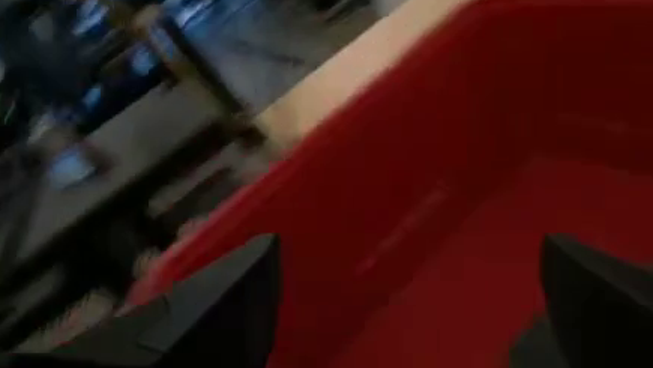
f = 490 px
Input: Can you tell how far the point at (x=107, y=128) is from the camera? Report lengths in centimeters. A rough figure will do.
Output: It's 134 cm away.
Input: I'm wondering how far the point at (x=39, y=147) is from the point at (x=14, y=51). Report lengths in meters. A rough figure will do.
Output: Looks like 0.39 m.
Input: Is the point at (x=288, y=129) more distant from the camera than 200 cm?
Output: No.
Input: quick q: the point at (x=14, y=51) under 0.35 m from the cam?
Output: No.
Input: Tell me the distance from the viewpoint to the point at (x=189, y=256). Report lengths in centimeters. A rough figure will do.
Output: 41 cm from the camera.
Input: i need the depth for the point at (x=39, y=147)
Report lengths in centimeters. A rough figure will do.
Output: That's 118 cm.
